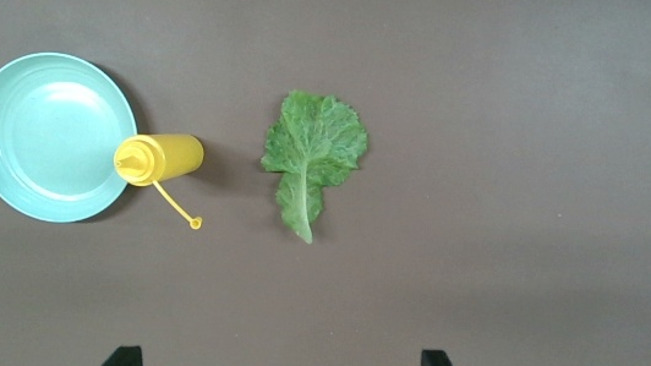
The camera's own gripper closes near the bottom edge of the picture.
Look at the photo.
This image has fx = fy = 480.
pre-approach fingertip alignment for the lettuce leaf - 0.01 meters right, then 0.07 meters up
